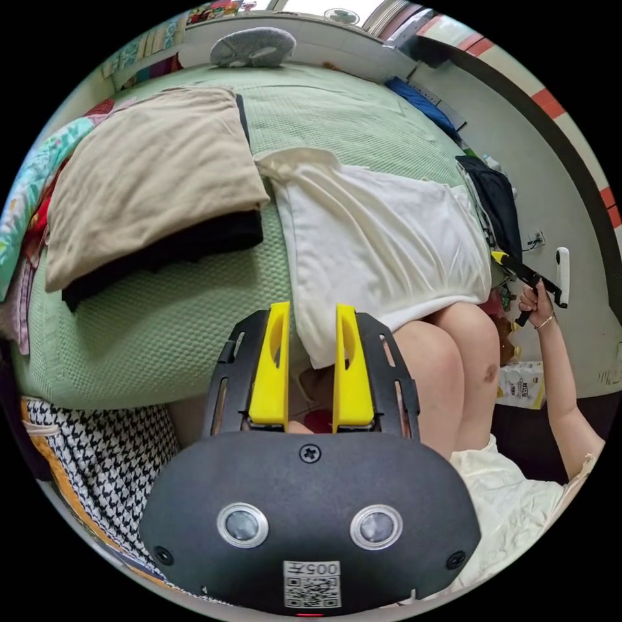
the surface at x=427, y=258 z distance from camera (centimetres): 27
depth reading for the surface at x=232, y=313 (centimetres): 21
the surface at x=177, y=209 z distance from camera (centimetres): 16
the surface at x=174, y=234 camera depth (centimetres): 17
the surface at x=453, y=273-the surface at x=189, y=408 closer to camera: surface at x=453, y=273
the surface at x=423, y=275 depth estimate (centimetres): 26
est. distance the surface at x=189, y=408 to the surface at x=423, y=275 (centimetres): 84
